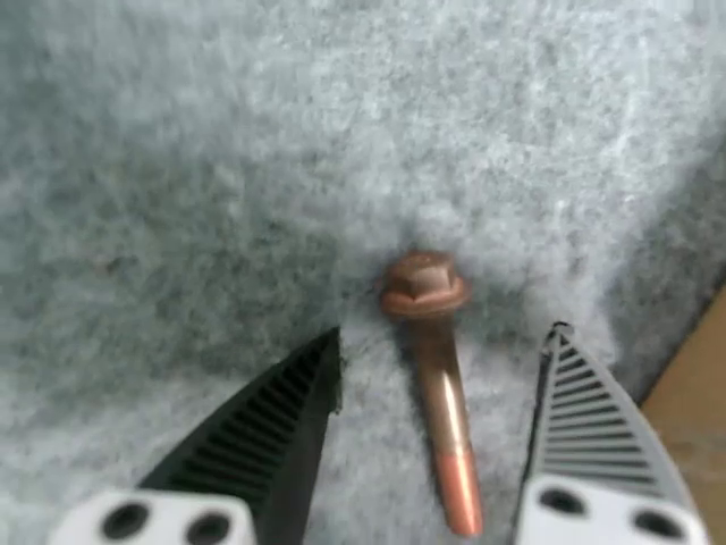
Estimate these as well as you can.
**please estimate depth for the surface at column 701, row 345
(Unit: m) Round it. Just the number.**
0.13

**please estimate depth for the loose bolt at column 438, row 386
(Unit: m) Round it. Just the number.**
0.12

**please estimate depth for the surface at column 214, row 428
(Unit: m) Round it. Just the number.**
0.10

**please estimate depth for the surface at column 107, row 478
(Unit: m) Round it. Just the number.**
0.11

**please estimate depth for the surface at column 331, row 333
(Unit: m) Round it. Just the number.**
0.12

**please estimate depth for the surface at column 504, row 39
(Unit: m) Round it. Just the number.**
0.11

